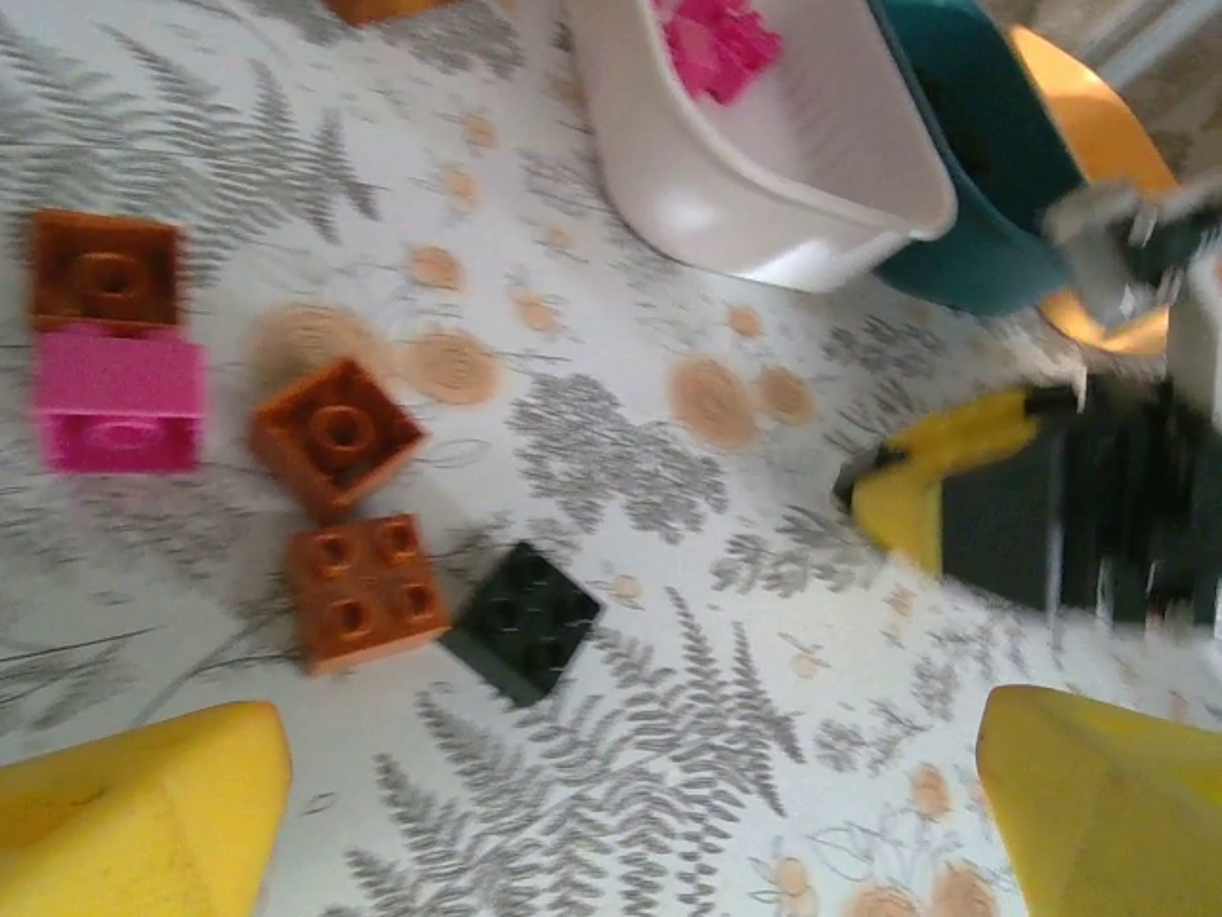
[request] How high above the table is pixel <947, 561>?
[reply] 5.5 cm
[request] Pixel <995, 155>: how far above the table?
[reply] 3.1 cm
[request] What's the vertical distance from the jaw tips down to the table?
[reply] 11.3 cm
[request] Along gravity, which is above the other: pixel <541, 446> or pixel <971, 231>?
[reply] pixel <971, 231>
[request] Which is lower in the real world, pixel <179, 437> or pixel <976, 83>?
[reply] pixel <179, 437>
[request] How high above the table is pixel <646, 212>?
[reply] 1.7 cm
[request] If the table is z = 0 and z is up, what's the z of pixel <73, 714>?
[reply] 0.0 cm
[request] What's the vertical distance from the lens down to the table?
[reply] 19.8 cm
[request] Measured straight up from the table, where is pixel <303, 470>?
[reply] 2.3 cm
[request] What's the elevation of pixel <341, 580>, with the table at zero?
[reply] 2.0 cm
